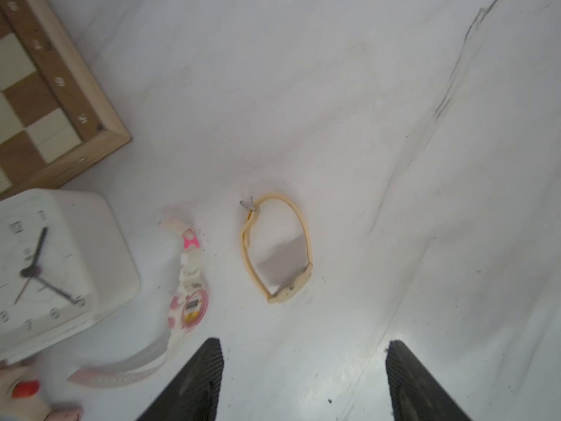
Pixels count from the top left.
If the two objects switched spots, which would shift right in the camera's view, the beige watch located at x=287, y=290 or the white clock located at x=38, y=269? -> The white clock
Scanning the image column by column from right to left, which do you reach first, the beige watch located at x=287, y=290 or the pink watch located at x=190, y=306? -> The beige watch
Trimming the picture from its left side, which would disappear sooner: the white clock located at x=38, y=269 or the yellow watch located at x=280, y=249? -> The white clock
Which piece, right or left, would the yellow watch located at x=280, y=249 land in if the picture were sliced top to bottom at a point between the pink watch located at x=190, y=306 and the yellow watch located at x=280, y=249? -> Right
